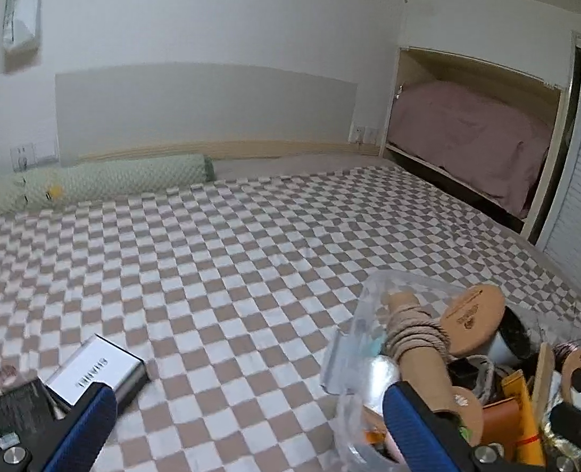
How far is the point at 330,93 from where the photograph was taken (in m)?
1.29

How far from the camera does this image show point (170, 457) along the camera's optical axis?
11.76 inches

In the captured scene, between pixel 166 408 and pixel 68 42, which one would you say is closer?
pixel 166 408

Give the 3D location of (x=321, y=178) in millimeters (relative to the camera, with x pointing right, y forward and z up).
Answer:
(115, 1194, 213)

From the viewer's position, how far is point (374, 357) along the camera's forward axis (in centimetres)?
27.7

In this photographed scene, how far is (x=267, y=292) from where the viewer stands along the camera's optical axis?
0.61m

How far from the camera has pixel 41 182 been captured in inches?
30.28

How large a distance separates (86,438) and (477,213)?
1.32 metres

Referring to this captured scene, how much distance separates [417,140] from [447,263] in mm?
782

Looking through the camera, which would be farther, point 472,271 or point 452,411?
point 472,271

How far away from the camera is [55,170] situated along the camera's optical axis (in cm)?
81.3

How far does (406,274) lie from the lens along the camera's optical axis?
382 mm

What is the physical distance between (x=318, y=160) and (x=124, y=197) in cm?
77.0

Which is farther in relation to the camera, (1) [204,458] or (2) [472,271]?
(2) [472,271]

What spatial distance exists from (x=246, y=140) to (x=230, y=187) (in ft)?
0.91

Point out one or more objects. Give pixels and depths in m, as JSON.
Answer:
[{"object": "container", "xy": [356, 460], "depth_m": 0.167}, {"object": "green bolster", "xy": [80, 188], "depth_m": 0.824}, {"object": "white box", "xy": [96, 372], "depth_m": 0.337}, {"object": "black box", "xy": [18, 414], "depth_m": 0.250}]

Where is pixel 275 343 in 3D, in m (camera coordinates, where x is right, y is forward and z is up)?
(-0.023, 0.502, -0.171)

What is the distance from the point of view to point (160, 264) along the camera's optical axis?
0.64 metres
